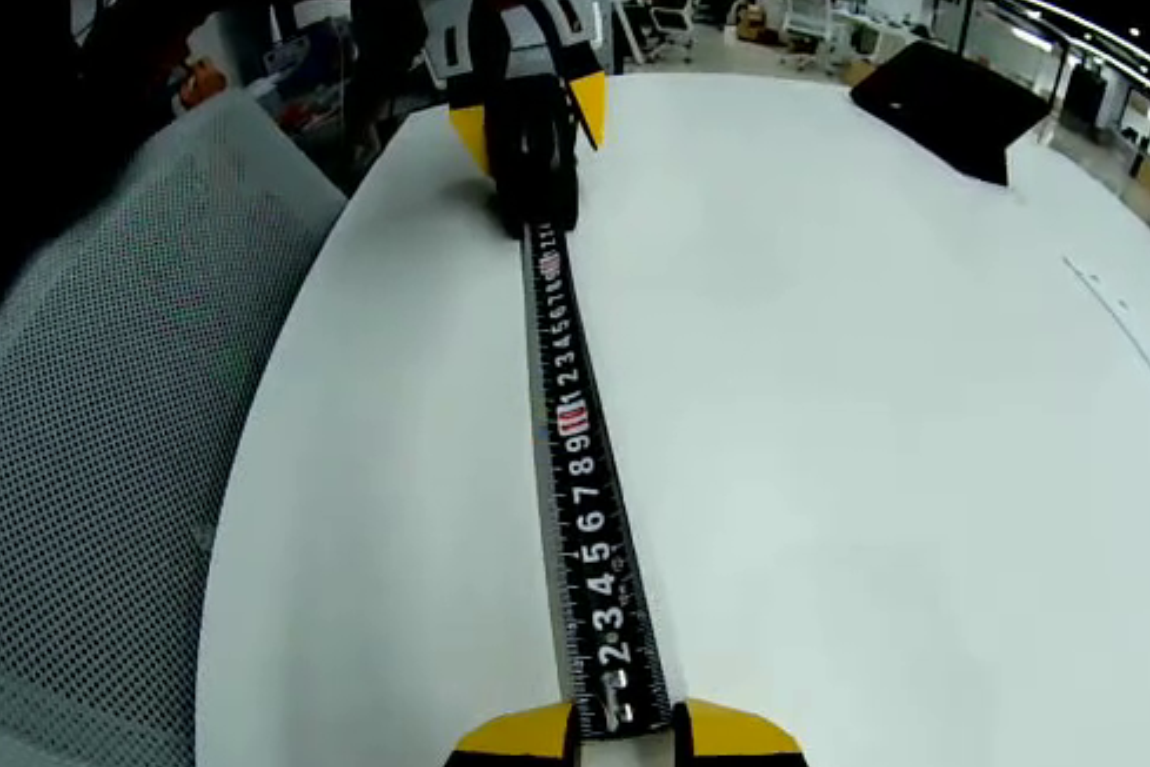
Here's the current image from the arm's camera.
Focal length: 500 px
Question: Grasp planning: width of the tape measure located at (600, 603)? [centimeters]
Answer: 2.6 cm.

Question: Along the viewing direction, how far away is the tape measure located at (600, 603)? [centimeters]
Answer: 13.5 cm.

